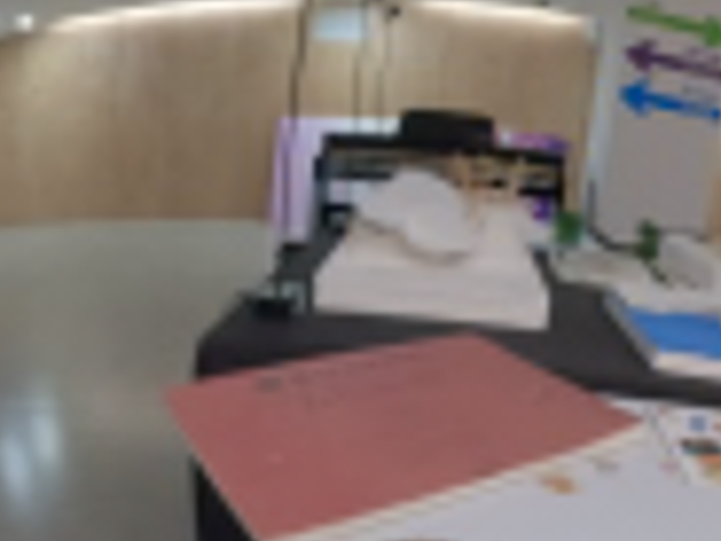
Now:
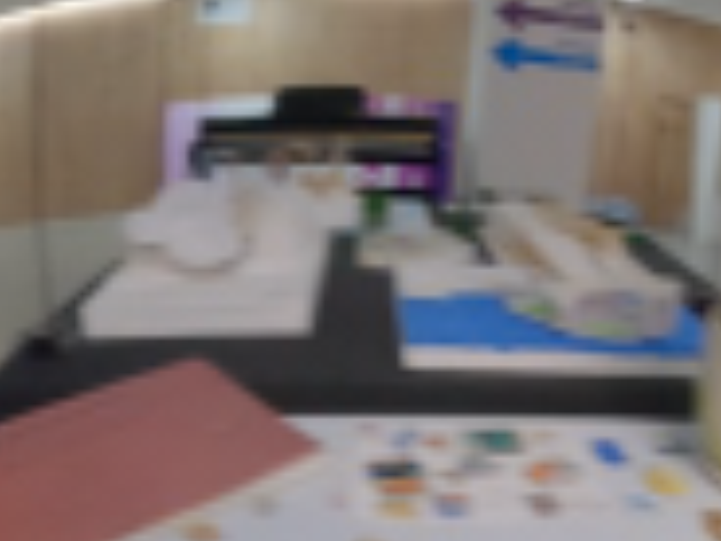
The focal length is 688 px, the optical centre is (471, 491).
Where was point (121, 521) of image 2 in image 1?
[474, 462]
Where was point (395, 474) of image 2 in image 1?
[705, 451]
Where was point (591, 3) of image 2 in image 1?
[714, 53]
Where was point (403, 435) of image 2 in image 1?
[695, 420]
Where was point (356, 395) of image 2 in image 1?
[624, 387]
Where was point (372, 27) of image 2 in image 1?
[489, 59]
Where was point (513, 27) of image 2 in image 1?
[642, 71]
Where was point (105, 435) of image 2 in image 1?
[411, 388]
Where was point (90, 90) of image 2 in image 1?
[203, 94]
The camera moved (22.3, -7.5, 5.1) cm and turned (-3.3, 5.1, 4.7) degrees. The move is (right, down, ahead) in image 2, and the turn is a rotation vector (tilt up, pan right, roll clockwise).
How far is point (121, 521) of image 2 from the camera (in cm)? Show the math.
Match in image 1: (474, 462)
Lens distortion: too large to triangulate
Estimated depth ≈ 48.3 cm
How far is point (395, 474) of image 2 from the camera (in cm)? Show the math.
Match in image 1: (705, 451)
Lens distortion: too large to triangulate
Estimated depth ≈ 58.3 cm
